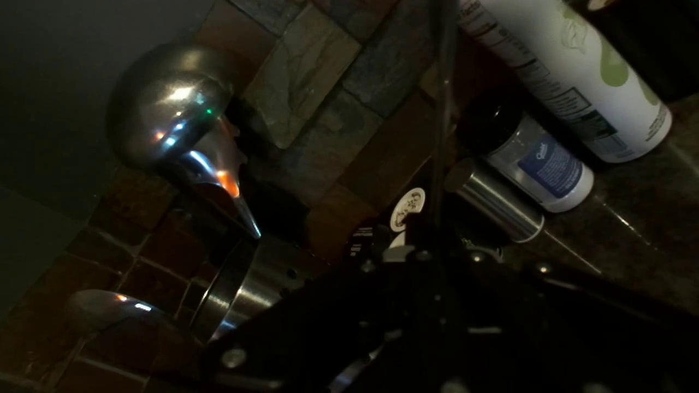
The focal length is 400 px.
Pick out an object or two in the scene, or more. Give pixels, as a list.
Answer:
- slim dark utensil [445, 120]

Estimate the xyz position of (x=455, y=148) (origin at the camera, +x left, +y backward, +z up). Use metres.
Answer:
(-0.082, -0.318, 0.040)

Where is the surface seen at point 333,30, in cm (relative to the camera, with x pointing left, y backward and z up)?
(1.3, -27.5, 11.5)

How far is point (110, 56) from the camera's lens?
287 mm

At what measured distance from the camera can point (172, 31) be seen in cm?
28.0

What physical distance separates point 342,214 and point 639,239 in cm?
21.2

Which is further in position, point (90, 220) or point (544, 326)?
point (90, 220)

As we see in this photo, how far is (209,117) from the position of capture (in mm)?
232

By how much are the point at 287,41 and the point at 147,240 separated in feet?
0.695

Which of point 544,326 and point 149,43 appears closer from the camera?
point 544,326

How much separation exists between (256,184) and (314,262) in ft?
0.272

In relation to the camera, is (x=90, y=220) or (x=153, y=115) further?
(x=90, y=220)

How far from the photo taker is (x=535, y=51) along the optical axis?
24.1 centimetres

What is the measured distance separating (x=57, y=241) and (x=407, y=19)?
0.321m

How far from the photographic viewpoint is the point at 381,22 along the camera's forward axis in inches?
10.79

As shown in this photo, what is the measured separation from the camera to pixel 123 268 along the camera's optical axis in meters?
0.338

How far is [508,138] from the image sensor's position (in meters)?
0.273

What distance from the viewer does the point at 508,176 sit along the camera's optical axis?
29.6 cm
